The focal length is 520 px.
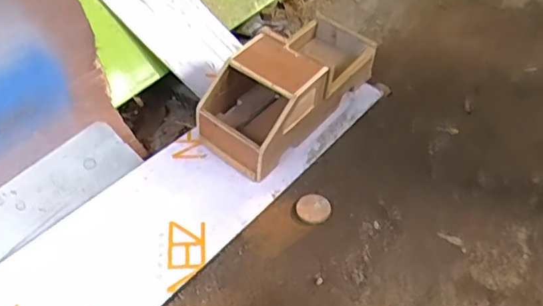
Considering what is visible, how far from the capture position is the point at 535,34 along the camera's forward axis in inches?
55.63

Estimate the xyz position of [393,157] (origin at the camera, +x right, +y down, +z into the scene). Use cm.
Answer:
(24.4, 0.9, 105.1)

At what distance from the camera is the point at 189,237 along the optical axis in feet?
2.976

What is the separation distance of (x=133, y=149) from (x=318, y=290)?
1.468 feet

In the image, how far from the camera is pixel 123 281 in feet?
2.776

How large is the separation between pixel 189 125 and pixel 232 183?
206 millimetres

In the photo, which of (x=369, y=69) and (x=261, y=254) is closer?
(x=261, y=254)

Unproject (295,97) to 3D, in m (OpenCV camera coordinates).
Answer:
(0.043, -0.100, 0.936)

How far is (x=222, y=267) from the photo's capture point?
2.920 ft

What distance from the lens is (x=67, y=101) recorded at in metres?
0.988

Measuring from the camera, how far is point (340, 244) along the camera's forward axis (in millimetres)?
914

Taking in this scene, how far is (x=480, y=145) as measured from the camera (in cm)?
106.6

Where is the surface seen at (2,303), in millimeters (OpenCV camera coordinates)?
(-410, 230, 801)

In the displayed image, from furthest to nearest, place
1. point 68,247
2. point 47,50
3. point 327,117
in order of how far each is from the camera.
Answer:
1. point 327,117
2. point 47,50
3. point 68,247

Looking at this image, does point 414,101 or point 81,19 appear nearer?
point 81,19

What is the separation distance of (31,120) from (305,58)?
51.0 cm

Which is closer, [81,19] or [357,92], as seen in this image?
[81,19]

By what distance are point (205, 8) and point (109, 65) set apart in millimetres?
257

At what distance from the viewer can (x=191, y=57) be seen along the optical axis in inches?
44.20

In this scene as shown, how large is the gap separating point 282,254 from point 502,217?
401mm

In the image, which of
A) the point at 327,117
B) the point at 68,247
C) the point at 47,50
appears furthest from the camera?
the point at 327,117

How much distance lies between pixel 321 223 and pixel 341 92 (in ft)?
1.071

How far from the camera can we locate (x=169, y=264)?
875 mm
